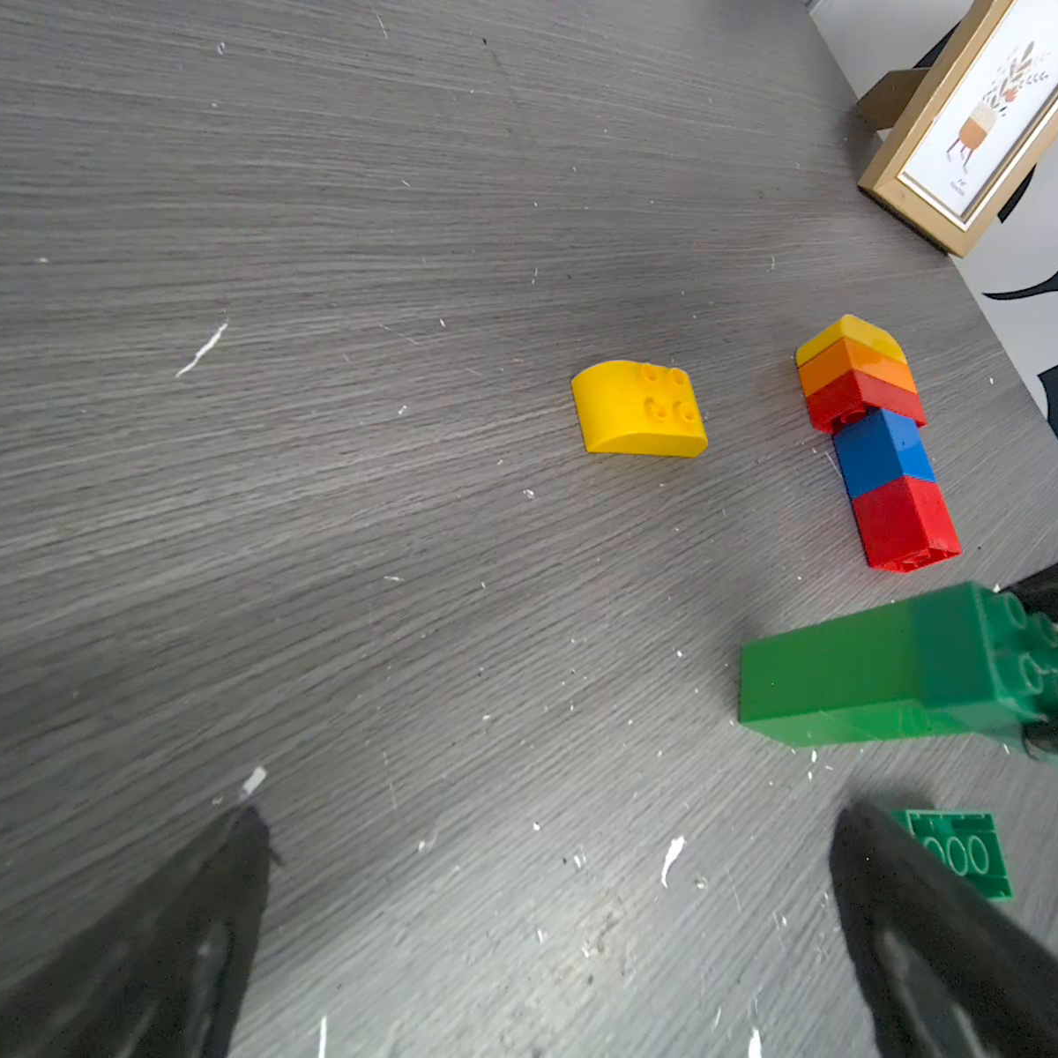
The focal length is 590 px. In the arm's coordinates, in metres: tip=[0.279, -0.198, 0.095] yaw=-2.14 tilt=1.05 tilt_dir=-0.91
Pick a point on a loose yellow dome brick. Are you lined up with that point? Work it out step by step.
Loose yellow dome brick: pixel (638, 406)
Where the gripper would land if it went straight down: (393, 844)
Gap right in the image: about 0.076 m
Gap up in the image: about 0.145 m
Image right, in the arm's axes = (cos(yaw), sin(yaw)) = (cos(-2.14), sin(-2.14)) = (-0.539, -0.842)
Image up, in the arm's axes = (-sin(yaw), cos(yaw)) = (0.842, -0.539)
Move = gap right * image right + gap up * image up = 0.076 * (-0.539, -0.842) + 0.145 * (0.842, -0.539) = (0.081, -0.142) m
Target = tip + move = (0.279, -0.198) + (0.081, -0.142) = (0.360, -0.340) m
Distance to move = sqrt(0.081^2 + (-0.142)^2) = 0.163 m
Lined up (within 0.02 m)? 0.163 >= 0.02, so no
